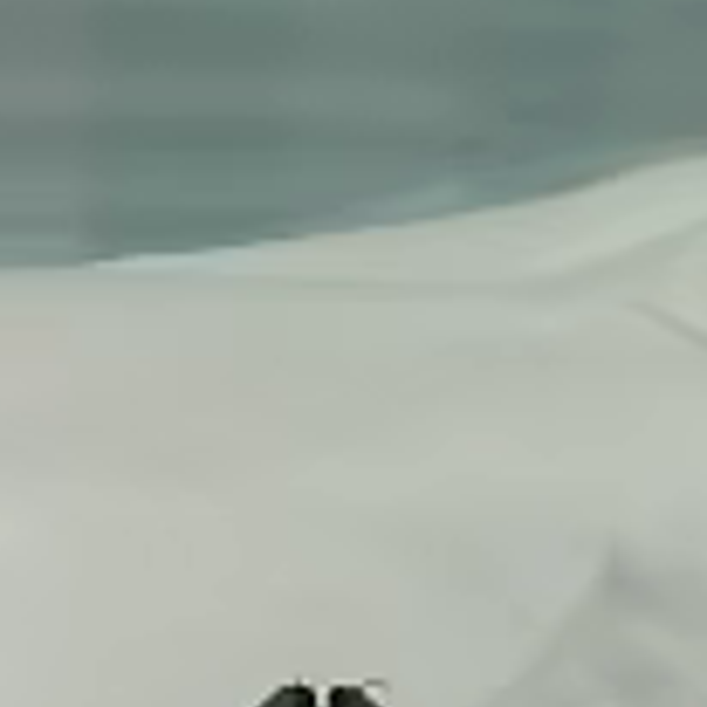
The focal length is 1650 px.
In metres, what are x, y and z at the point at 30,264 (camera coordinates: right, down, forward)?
(-0.049, -0.014, 0.255)

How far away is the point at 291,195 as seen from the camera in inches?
11.18

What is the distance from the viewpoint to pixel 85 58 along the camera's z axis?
0.842 ft

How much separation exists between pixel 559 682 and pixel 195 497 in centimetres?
10.5

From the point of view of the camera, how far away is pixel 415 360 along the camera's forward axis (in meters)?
0.31

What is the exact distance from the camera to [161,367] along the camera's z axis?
0.891ft

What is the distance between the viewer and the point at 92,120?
25.9 centimetres

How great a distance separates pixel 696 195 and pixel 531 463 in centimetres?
6.9

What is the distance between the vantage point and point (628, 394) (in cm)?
34.3

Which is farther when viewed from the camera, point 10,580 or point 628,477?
point 628,477

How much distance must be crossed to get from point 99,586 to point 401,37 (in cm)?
10.9

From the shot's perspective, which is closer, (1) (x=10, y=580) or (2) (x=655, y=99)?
(1) (x=10, y=580)

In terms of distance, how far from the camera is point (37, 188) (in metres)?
0.25

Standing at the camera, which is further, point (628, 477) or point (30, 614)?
point (628, 477)

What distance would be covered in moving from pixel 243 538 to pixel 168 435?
2.5 cm

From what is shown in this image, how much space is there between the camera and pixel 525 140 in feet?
1.04

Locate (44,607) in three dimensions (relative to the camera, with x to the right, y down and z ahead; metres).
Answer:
(-0.050, 0.041, 0.264)

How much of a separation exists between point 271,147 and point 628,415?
10.6 cm

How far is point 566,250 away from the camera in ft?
1.07

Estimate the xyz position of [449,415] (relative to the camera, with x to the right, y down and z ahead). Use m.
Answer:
(0.018, 0.012, 0.313)

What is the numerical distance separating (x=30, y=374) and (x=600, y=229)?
12.8cm
